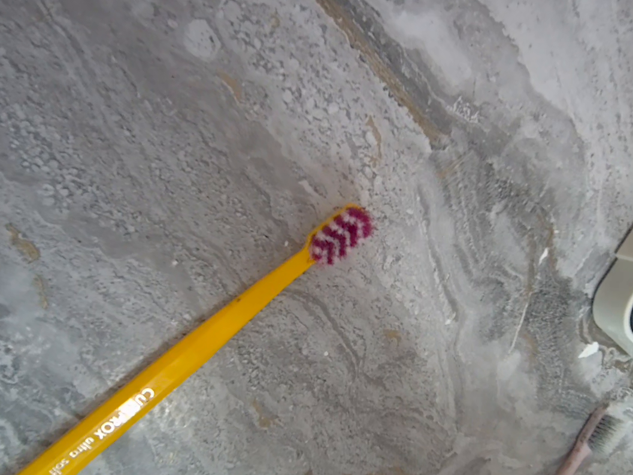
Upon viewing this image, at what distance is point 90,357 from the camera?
0.147 meters

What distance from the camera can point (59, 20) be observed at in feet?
0.436

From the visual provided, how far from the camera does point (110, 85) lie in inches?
5.40

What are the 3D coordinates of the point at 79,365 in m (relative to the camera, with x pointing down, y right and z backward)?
(0.042, -0.080, -0.147)

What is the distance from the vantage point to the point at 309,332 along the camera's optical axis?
0.159 meters

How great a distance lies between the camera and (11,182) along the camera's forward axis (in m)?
0.136

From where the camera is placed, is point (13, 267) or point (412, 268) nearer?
point (13, 267)

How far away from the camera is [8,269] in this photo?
13.9 cm

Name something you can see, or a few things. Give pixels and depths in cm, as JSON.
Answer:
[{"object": "yellow plastic toothbrush", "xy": [140, 388], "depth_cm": 14.4}]

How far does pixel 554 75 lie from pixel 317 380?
152 millimetres

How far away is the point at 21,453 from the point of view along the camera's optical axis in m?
0.148

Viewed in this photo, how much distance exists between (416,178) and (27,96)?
124 millimetres

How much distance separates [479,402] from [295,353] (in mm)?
95

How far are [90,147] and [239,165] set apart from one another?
1.72 inches

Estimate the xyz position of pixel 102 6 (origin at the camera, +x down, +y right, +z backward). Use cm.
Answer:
(-6.1, -5.9, -13.4)

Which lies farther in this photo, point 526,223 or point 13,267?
point 526,223

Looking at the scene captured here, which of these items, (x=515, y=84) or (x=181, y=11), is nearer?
(x=181, y=11)

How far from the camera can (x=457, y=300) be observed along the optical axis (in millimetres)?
169
